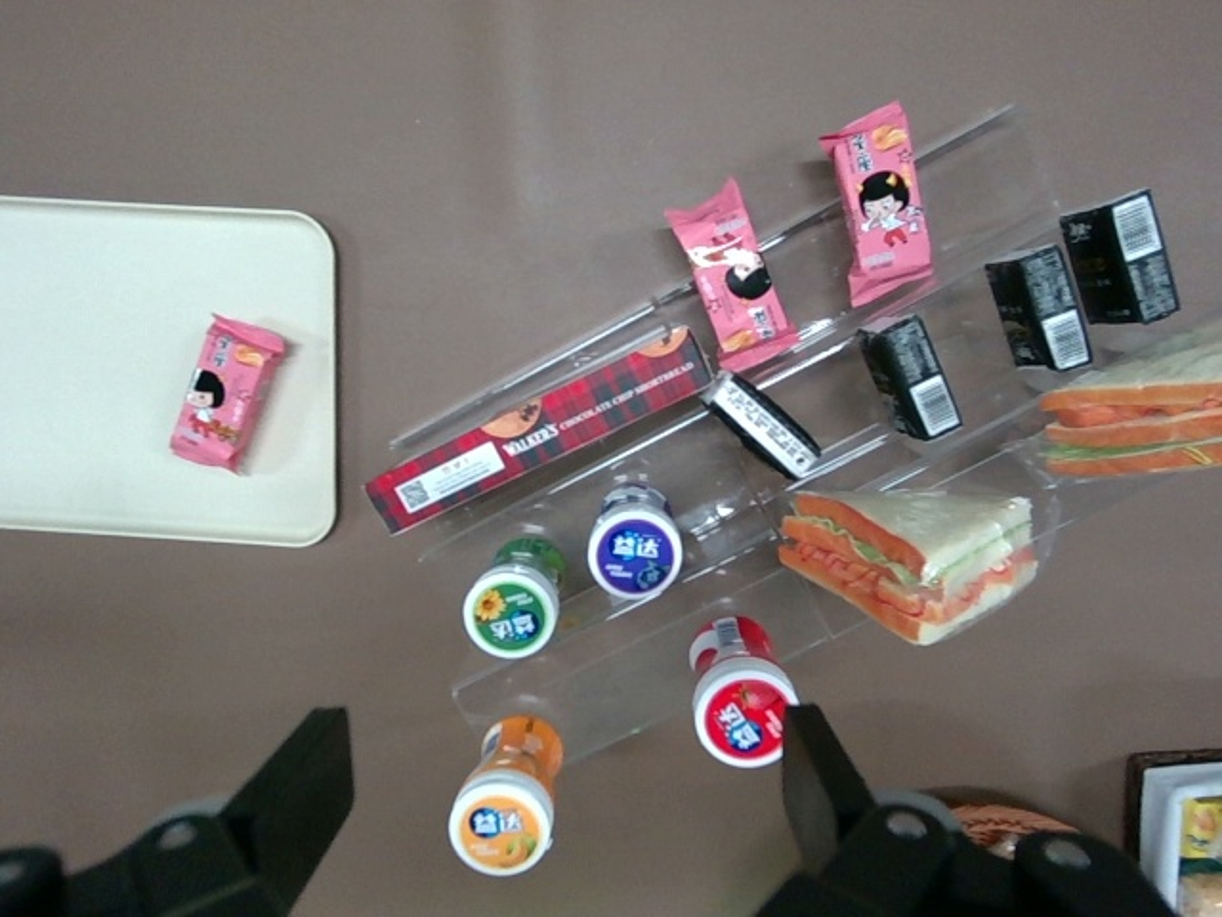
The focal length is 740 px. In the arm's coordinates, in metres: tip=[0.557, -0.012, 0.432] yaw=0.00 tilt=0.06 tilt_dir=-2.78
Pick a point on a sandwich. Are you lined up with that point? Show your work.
Sandwich: pixel (927, 562)
Spot straight below the gripper: (640, 448)
Error right in the image ≈ 0.138 m
Error up in the image ≈ -0.023 m
Image right, in the arm's axes = (cos(yaw), sin(yaw)) = (cos(0.00), sin(0.00)) = (1.000, 0.000)
Image up, in the arm's axes = (-sin(yaw), cos(yaw)) = (0.000, 1.000)
Move = error right * image right + error up * image up = 0.138 * (1.000, 0.000) + (-0.023) * (0.000, 1.000) = (0.138, -0.023) m
New position = tip + move = (0.557, -0.012) + (0.138, -0.023) = (0.695, -0.035) m
Length of the move = sqrt(0.138^2 + (-0.023)^2) = 0.140 m
Lined up (within 0.02 m)? 0.140 >= 0.02, so no
